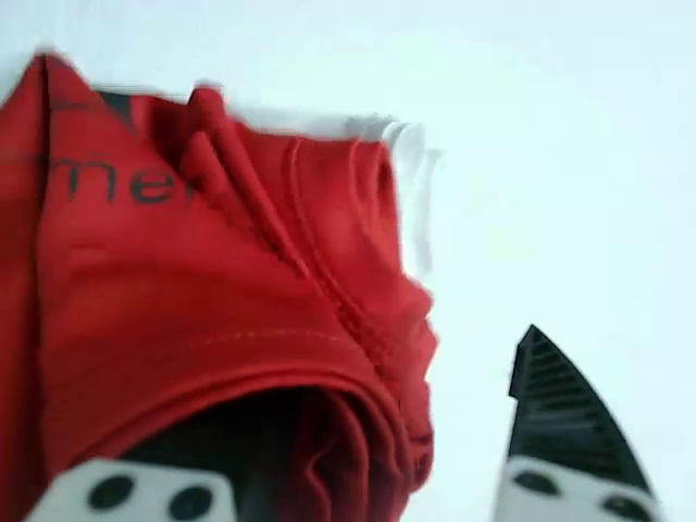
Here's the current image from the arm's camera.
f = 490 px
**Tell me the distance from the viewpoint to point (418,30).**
Roughly 26.0 cm.

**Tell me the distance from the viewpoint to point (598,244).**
Roughly 26.9 cm.

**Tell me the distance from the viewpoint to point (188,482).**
Roughly 7.5 cm.

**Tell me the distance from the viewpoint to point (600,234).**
Roughly 27.1 cm.

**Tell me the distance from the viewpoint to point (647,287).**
Roughly 27.3 cm.

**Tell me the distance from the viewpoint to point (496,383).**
Roughly 23.9 cm.

